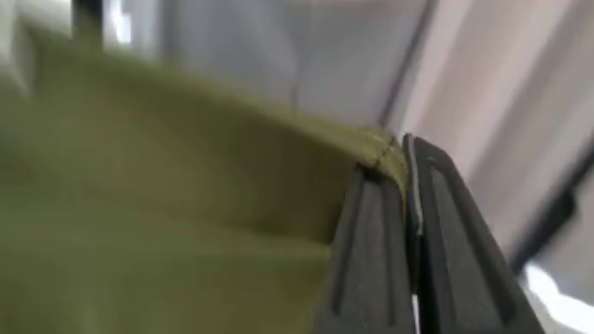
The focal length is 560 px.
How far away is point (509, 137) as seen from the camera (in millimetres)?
1263

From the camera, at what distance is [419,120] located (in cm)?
137.4

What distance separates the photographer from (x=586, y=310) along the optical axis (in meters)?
1.38

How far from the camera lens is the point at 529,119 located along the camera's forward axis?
1212 mm

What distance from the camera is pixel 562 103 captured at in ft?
3.78

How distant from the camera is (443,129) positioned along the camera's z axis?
1.38m

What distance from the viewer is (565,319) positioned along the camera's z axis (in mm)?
1369

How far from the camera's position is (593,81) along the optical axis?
1089mm

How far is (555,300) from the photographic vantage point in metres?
1.40
